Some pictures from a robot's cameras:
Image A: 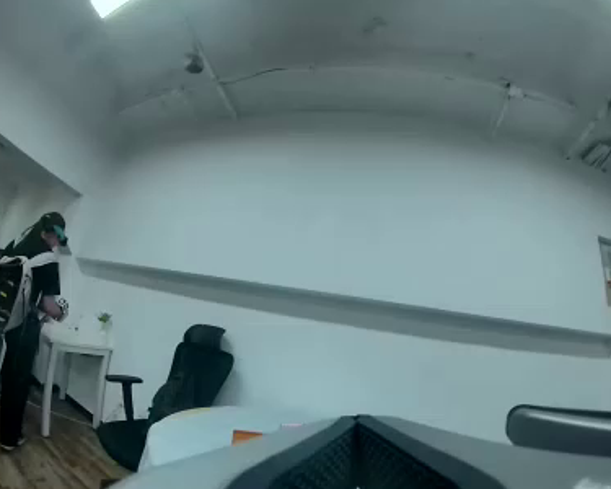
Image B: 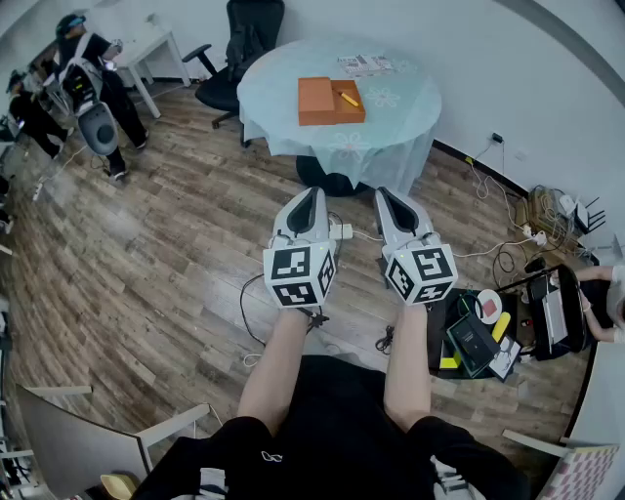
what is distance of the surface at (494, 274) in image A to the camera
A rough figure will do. 1.2 m
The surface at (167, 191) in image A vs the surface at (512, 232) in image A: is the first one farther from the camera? yes
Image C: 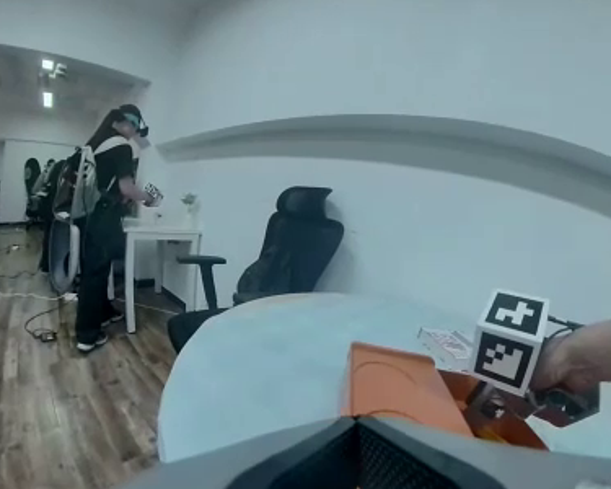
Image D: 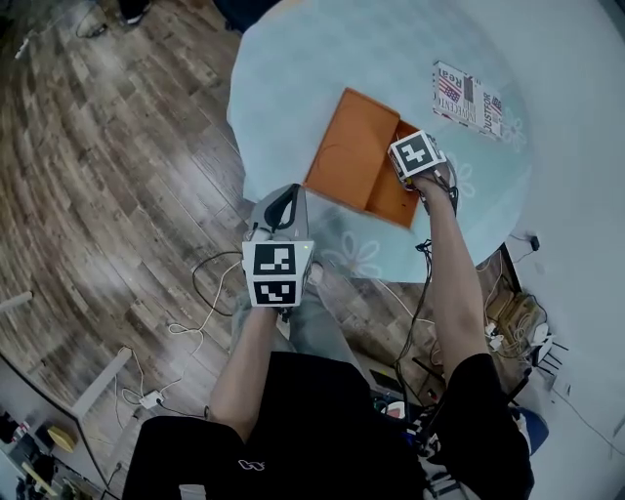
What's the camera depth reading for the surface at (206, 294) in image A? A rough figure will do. 1.8 m
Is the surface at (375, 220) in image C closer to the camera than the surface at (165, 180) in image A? yes
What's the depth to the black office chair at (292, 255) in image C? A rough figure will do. 1.2 m
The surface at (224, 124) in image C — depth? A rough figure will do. 1.6 m
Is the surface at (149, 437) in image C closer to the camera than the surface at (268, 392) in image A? yes
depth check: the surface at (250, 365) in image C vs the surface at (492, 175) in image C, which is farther the surface at (492, 175) in image C
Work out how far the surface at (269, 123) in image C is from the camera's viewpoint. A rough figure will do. 1.4 m
